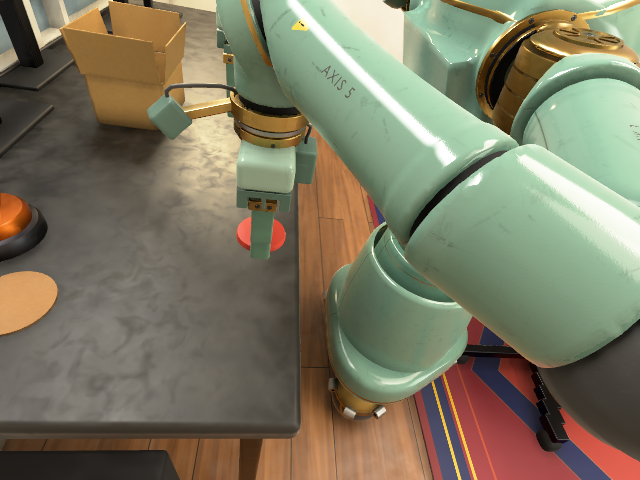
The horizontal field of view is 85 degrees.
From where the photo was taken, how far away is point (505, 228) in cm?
13.1

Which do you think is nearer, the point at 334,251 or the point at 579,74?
the point at 579,74

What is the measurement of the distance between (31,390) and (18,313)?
0.10 meters

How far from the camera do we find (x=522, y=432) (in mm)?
1148

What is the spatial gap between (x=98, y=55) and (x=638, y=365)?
781 millimetres

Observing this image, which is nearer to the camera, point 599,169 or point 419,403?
point 599,169

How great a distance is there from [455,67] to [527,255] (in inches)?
15.75

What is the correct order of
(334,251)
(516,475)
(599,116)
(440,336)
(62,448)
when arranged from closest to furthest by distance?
(599,116) < (440,336) < (62,448) < (516,475) < (334,251)

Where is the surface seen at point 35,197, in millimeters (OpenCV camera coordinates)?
(-435, -65, 538)

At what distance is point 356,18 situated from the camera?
2046 mm

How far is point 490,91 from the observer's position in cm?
41.9

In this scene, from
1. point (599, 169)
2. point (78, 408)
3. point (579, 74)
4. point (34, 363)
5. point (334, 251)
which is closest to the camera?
point (599, 169)

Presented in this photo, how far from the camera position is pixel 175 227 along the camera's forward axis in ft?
1.78

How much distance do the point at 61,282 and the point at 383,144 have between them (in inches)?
18.23

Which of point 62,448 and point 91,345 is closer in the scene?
point 91,345

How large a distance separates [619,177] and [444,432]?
114.7 cm

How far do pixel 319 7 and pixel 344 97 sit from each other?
70 millimetres

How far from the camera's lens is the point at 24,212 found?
0.46 meters

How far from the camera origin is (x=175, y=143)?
70.6 cm

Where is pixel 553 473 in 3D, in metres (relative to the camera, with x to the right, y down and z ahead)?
(0.713, 0.713, 1.074)

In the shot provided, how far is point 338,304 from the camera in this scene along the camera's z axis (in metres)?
1.06

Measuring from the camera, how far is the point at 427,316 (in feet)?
2.67

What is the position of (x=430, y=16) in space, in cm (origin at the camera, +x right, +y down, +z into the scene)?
(16.8, -34.0, 53.5)
